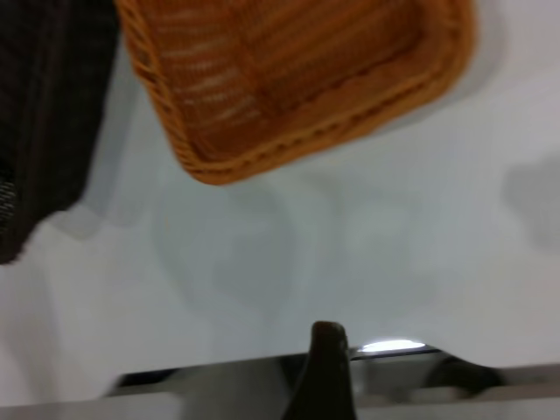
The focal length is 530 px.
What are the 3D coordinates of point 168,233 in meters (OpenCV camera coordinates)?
(-0.094, 0.016, 0.471)

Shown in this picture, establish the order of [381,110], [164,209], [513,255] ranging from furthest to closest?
[164,209] > [513,255] > [381,110]

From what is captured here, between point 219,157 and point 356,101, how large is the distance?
0.10 meters

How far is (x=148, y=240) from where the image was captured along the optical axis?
0.48 metres

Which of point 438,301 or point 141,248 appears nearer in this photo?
point 438,301

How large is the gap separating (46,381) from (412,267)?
0.44 m

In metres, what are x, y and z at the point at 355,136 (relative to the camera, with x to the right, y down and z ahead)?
(0.042, -0.041, 0.277)

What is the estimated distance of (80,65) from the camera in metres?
0.41

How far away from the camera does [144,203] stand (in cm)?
47.6

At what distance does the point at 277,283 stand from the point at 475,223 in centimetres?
15.9

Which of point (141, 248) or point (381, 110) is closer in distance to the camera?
point (381, 110)

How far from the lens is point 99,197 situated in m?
0.50

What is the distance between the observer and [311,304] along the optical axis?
0.42m

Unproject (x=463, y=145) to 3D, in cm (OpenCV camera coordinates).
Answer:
(12.0, -4.4, 34.2)

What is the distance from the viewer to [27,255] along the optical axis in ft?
1.87

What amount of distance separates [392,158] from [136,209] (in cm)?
23.9

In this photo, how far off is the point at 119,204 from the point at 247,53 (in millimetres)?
192

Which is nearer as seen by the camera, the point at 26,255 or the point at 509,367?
the point at 509,367

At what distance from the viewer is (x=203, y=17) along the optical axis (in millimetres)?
382

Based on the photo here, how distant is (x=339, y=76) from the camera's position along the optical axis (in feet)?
1.20

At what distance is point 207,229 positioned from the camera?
449 mm

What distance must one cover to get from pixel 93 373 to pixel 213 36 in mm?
370

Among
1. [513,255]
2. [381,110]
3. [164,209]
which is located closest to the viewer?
[381,110]
